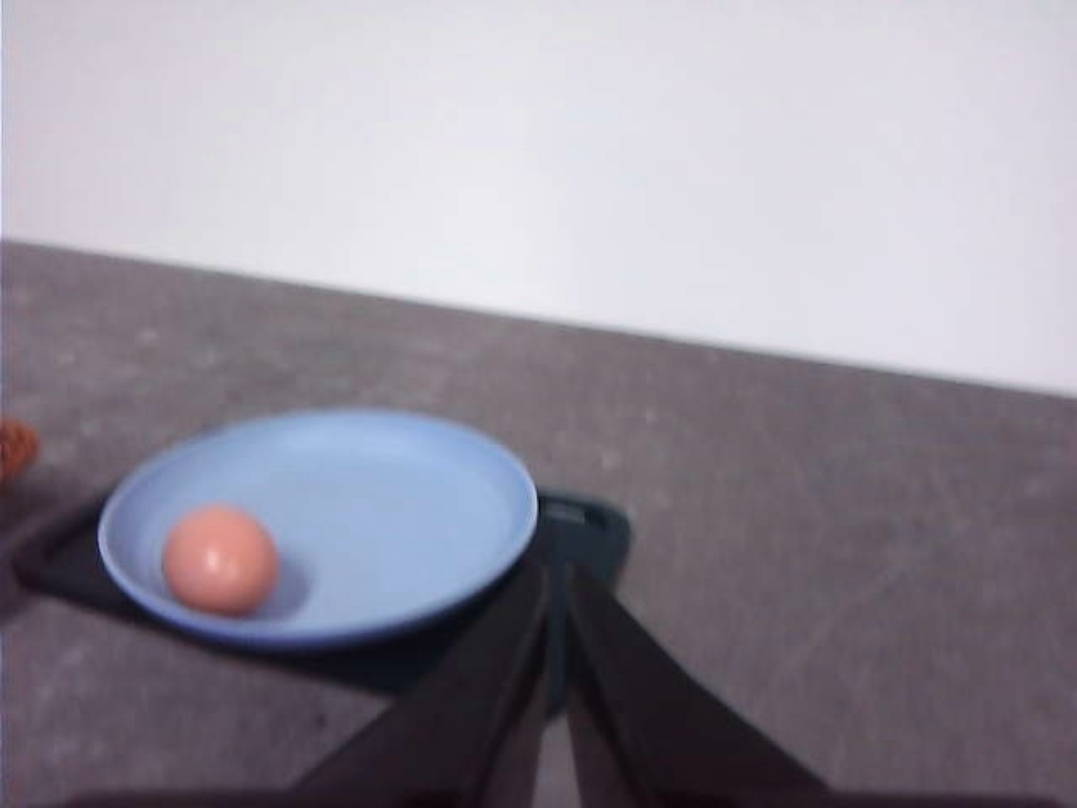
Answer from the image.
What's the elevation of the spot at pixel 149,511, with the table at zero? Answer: It's 0.021 metres up.
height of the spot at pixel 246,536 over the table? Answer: Its height is 0.044 metres.
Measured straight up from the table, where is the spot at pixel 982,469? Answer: It's 0.000 metres up.
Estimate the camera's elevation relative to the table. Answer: It's 0.234 metres up.
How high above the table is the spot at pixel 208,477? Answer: It's 0.018 metres up.
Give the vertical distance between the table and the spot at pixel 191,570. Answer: Its height is 0.038 metres.
